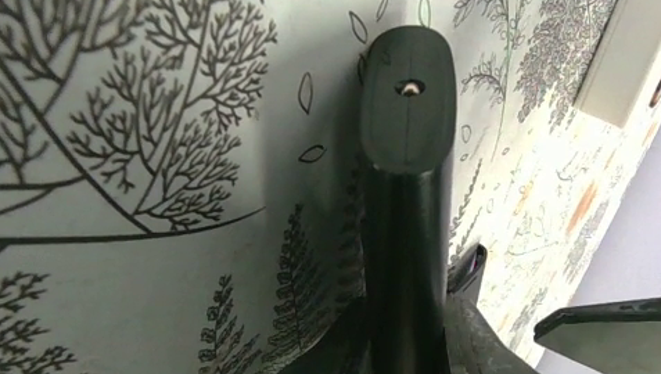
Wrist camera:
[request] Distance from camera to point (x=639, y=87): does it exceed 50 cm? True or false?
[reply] false
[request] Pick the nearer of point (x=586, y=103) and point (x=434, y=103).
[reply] point (x=434, y=103)
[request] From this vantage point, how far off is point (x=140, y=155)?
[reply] 7.4 cm
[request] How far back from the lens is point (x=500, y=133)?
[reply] 18.1 cm
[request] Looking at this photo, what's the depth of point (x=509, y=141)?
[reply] 19.3 cm
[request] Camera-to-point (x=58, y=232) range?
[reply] 6.9 cm
